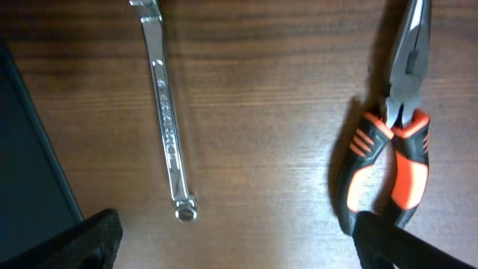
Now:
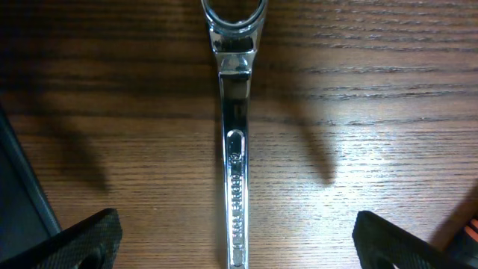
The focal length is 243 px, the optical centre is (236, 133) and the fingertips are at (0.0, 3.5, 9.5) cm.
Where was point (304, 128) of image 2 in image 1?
[209, 60]
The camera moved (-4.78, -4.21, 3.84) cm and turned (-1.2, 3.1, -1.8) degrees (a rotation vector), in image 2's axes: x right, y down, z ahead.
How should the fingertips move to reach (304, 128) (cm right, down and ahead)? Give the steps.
Same point in image 1: (209, 60)
Lens distortion: small
Without the rotation = (209, 60) rotated by (1.2, -3.1, 1.8) degrees = (198, 53)
Parallax in x = 198 - 304 = -106 px
Pixels from centre = 198 - 236 = -38 px
Depth = (focal length * move right - pixels from centre * move ahead) / parallax = (243 * (-4.78) - (-38) * 3.84) / (-106) = (-1161.54 - (-145.92)) / (-106) = -1015.62 / (-106) = 9.6 cm
Right of the camera = (x - centre x) * depth / focal length = (304 - 236) * 9.6 / 243 = 2.7 cm
Down from the camera = (y - centre y) * depth / focal length = (128 - 133) * 9.6 / 243 = -0.2 cm
From the fingertips = (right, down, depth) - fingertips = (2.7, -0.2, 9.6) - (0.0, 3.5, 9.5) = (2.7, -3.7, 0.1) cm
Between the fingers? no
